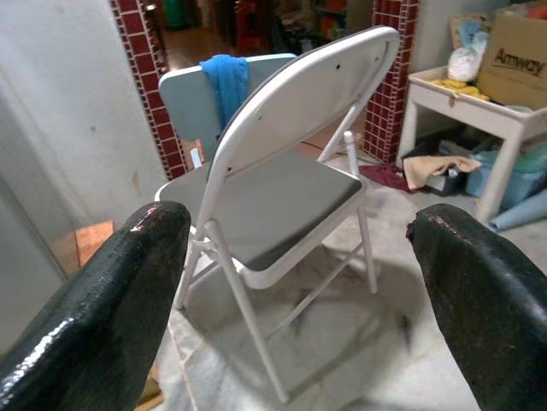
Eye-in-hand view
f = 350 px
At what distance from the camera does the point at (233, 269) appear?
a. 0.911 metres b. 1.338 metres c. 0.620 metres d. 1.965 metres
c
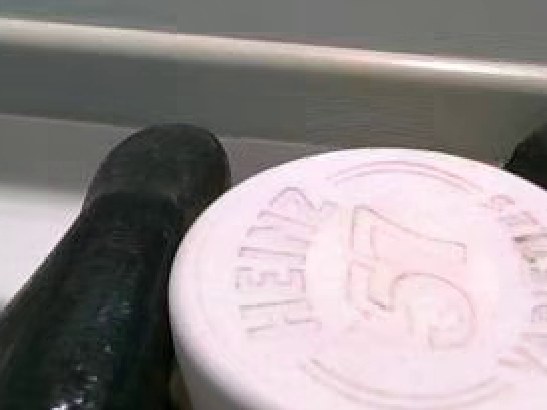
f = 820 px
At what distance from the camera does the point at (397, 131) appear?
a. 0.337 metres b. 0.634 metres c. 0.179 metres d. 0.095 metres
d
